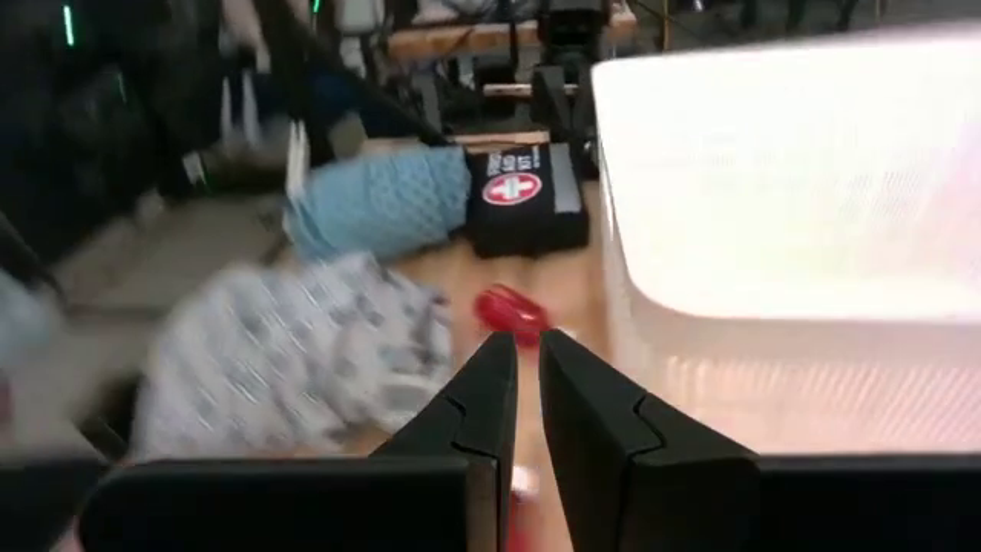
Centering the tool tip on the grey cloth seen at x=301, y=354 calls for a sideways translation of 6 inches left.
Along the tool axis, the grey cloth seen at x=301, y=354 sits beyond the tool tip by 8 inches.
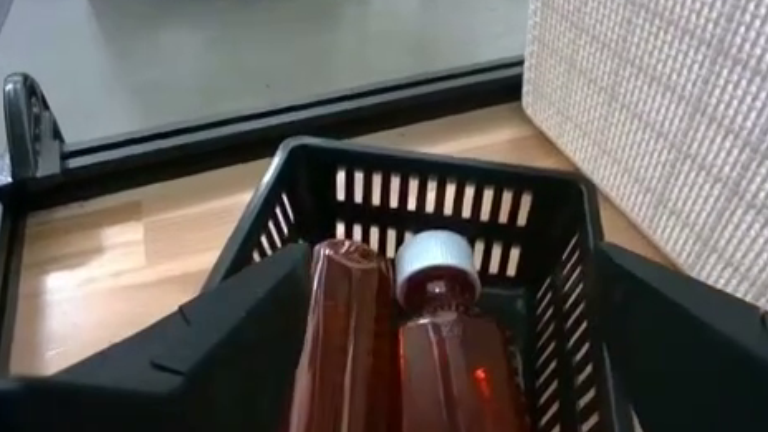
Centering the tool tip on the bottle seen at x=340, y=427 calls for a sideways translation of 1 inch left.
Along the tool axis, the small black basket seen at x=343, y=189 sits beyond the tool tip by 4 inches.
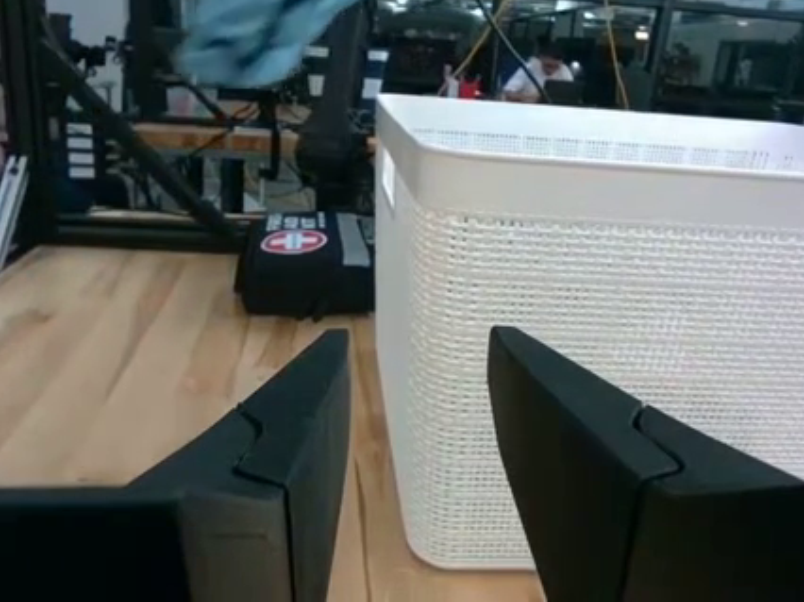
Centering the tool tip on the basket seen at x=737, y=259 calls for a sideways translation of 5 inches right.
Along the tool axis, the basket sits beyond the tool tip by 5 inches.
